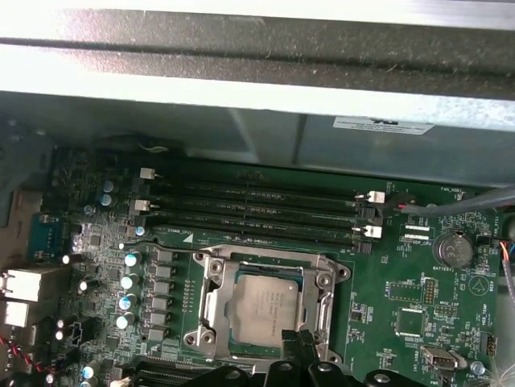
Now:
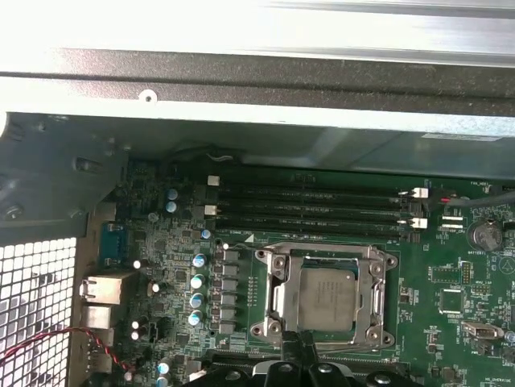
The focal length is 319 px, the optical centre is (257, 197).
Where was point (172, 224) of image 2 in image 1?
[109, 218]
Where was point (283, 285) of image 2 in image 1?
[216, 291]
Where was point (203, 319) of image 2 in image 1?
[135, 322]
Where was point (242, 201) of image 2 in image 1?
[182, 198]
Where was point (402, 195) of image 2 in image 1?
[358, 199]
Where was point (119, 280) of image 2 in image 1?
[39, 275]
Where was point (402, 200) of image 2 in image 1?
[360, 204]
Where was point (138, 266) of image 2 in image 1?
[66, 261]
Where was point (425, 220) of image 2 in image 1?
[379, 228]
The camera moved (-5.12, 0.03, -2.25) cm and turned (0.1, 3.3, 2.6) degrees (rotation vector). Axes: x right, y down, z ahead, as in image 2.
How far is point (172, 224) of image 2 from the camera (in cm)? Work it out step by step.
Same point in image 1: (109, 218)
Lens distortion: small
With the camera's turn undone = (109, 218) rotated by (-0.1, -3.3, -2.6) degrees = (87, 226)
Disparity in x = 87 - 172 = -85 px
Pixels from centre = 87 - 257 = -170 px
Depth = (focal length × move right - pixels from centre × move ahead) / disparity = (319 × (-5.12) - (-170) × (-2.25)) / (-85) = (-1633.28 - 382.5) / (-85) = -2015.78 / (-85) = 23.7 cm
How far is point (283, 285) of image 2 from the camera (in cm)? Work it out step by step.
Same point in image 1: (216, 291)
Lens distortion: small
With the camera's turn undone = (216, 291) rotated by (-0.1, -3.3, -2.6) degrees = (202, 295)
Disparity in x = 202 - 283 = -81 px
Pixels from centre = 202 - 257 = -55 px
Depth = (focal length × move right - pixels from centre × move ahead) / disparity = (319 × (-5.12) - (-55) × (-2.25)) / (-81) = (-1633.28 - 123.75) / (-81) = -1757.03 / (-81) = 21.7 cm
